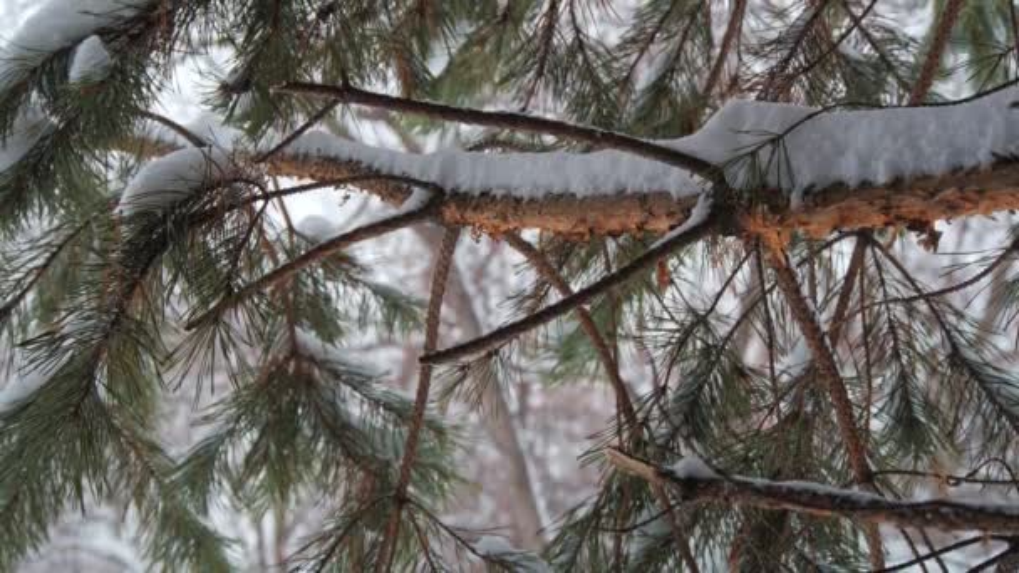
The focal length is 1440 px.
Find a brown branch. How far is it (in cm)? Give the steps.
Pixel: (506, 123)
Edge pixels: (275, 89), (714, 166)
Apparent size = √((714 − 275)² + (166 − 89)²) = 446 px
Actual size ≈ 36.1 cm
Distance = focal length × actual size / apparent size = 1440 × 36.1 / 446 = 116.6 cm
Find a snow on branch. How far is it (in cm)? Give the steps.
Pixel: (176, 178)
Edge pixels: (118, 206), (230, 158)
Apparent size = √((230 − 118)² + (206 − 158)²) = 122 px
Actual size ≈ 11.1 cm
Distance = focal length × actual size / apparent size = 1440 × 11.1 / 122 = 131.0 cm
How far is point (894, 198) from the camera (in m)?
1.160
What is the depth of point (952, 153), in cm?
113.6
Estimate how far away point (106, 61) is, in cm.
135.9
